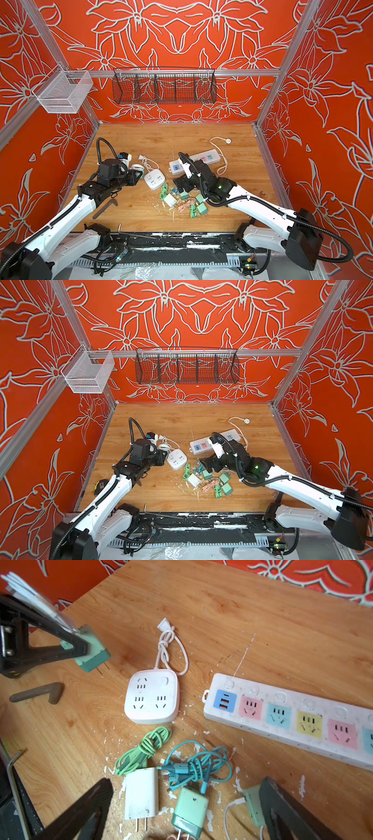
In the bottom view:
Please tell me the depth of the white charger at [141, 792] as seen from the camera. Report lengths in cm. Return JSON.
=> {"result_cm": 23.1}
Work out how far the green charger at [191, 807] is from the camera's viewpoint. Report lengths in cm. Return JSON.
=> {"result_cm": 21.4}
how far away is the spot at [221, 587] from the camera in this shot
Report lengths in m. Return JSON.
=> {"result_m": 0.441}
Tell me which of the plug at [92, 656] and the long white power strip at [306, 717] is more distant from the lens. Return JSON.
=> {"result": "long white power strip"}
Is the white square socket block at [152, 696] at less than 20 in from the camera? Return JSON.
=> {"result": true}
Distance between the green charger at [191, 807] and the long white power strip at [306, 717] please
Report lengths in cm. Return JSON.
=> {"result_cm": 21.1}
